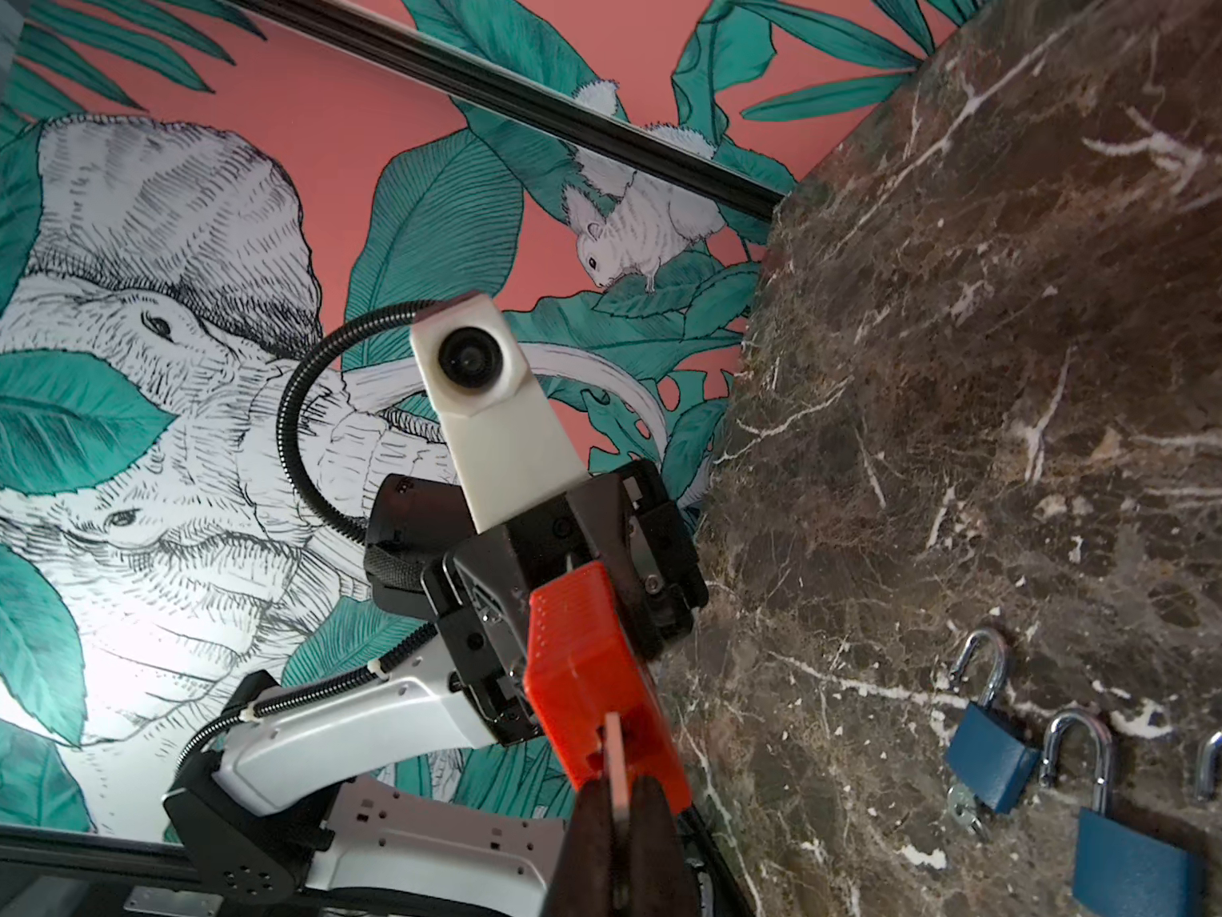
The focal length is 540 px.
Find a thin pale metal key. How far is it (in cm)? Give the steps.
Location: (614, 753)
Opposite edges: (608, 713), (624, 826)
Apparent size = √((624 - 608)² + (826 - 713)²) = 114 px
Actual size ≈ 1.9 cm
Distance from the camera = focal length · actual size / apparent size = 540 · 1.9 / 114 = 9.0 cm
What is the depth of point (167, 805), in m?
0.324
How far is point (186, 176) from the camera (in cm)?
66.1
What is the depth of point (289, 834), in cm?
36.8
